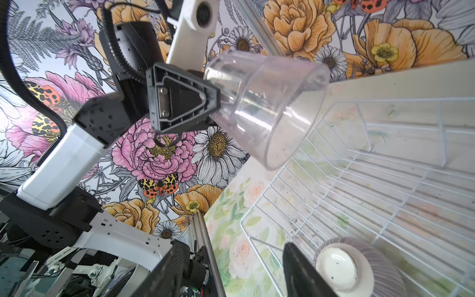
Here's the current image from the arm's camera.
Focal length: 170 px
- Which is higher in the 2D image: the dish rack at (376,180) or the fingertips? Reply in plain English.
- The dish rack at (376,180) is higher in the 2D image.
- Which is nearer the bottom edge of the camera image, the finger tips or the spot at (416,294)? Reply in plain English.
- The spot at (416,294) is closer to the bottom edge than the finger tips.
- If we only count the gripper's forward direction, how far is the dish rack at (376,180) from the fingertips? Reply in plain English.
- The forward distance from the fingertips along the gripper's axis to the dish rack is 205 millimeters.
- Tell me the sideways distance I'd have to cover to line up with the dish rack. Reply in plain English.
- To line the gripper up with the dish rack, it needs to move 284 millimeters to the right.
